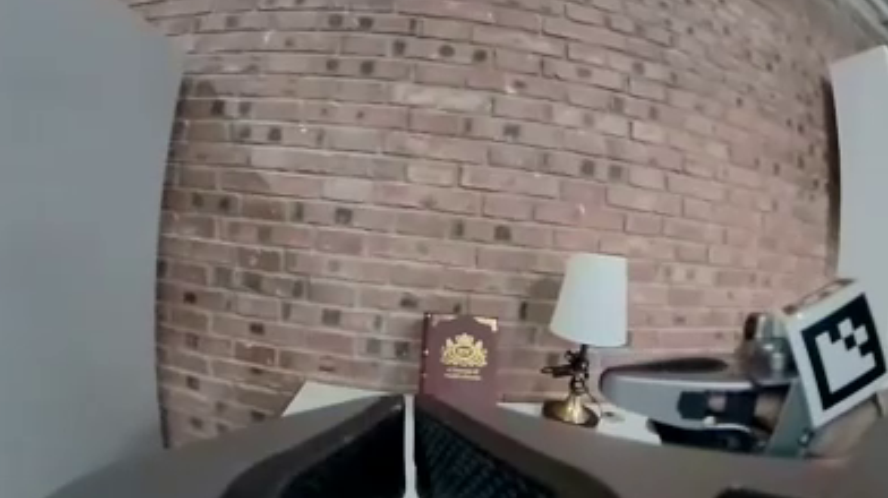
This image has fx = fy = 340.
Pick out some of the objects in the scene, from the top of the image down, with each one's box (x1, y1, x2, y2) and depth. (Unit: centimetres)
- white table lamp: [544, 254, 627, 426]; 60.3 cm
- dark red book: [419, 315, 501, 407]; 66.7 cm

